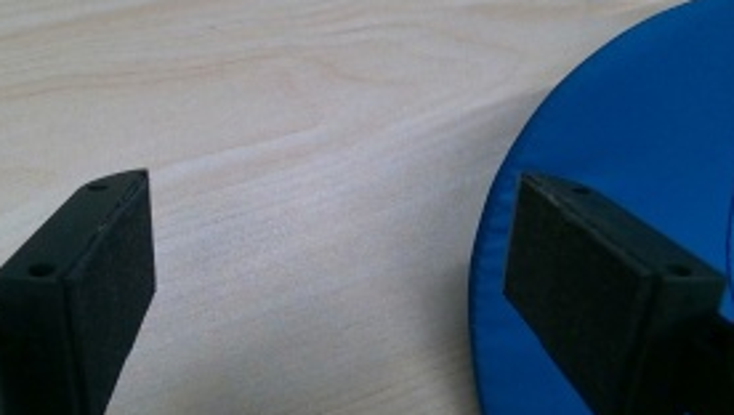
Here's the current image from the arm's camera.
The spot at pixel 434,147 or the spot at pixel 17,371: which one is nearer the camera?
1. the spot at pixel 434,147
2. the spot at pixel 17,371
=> 2.
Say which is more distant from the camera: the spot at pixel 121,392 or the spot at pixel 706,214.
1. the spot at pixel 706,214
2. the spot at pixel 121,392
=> 1.
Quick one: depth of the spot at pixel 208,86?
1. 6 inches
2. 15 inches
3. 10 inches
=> 1.
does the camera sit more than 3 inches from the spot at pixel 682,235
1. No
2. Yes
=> 2.
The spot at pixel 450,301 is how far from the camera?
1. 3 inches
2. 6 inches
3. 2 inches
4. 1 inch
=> 2.
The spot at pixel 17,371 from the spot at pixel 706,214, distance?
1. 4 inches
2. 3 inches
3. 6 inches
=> 3.
